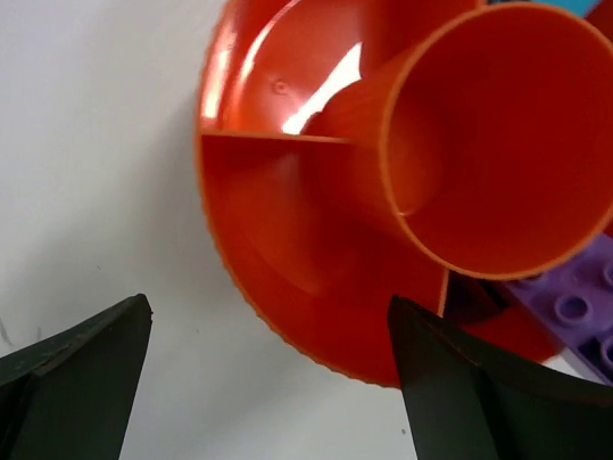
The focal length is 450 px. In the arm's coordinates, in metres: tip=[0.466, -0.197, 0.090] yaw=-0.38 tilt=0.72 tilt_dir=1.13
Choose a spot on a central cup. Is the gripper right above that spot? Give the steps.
Central cup: at (511, 149)
Going straight down, the gripper lands at: (265, 267)
Gap right in the picture ~ 0.084 m
Gap up in the picture ~ 0.052 m
Picture right, in the arm's axes = (cos(yaw), sin(yaw)) = (cos(-0.38), sin(-0.38)) = (0.929, -0.371)
Picture up, in the arm's axes = (-sin(yaw), cos(yaw)) = (0.371, 0.929)
Move = gap right * picture right + gap up * picture up = 0.084 * (0.929, -0.371) + 0.052 * (0.371, 0.929) = (0.097, 0.017) m
New position = tip + move = (0.466, -0.197) + (0.097, 0.017) = (0.563, -0.180) m
Length of the move = sqrt(0.097**2 + 0.017**2) = 0.098 m
Lined up (within 0.02 m)? 0.098 >= 0.02, so no
